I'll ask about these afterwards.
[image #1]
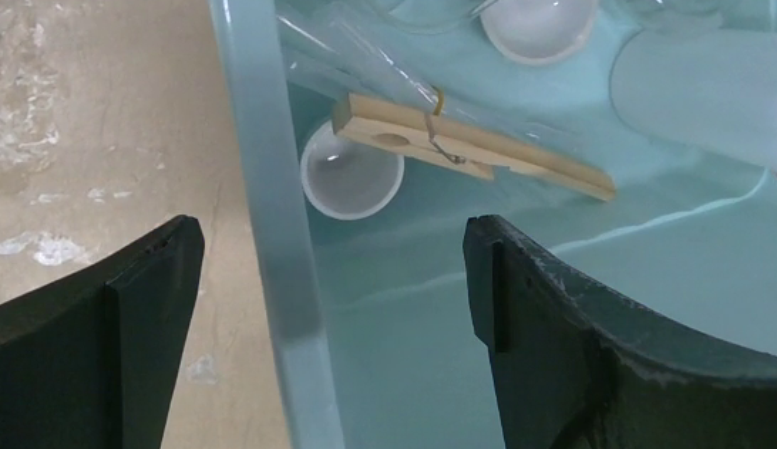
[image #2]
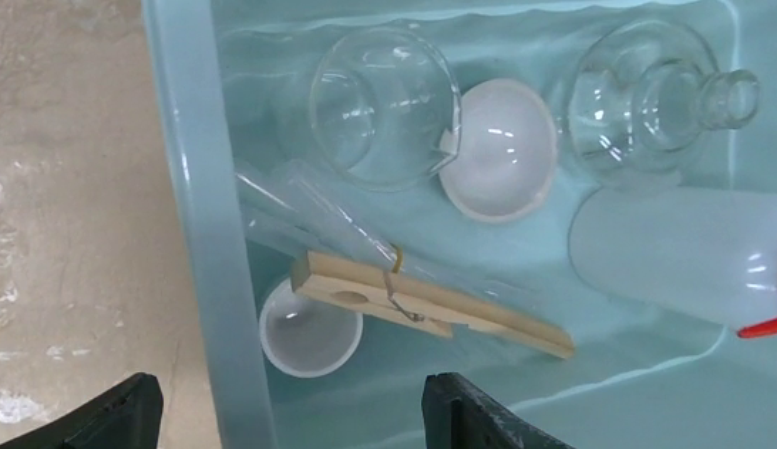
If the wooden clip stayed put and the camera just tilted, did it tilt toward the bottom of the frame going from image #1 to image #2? no
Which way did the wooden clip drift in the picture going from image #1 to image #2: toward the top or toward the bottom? toward the bottom
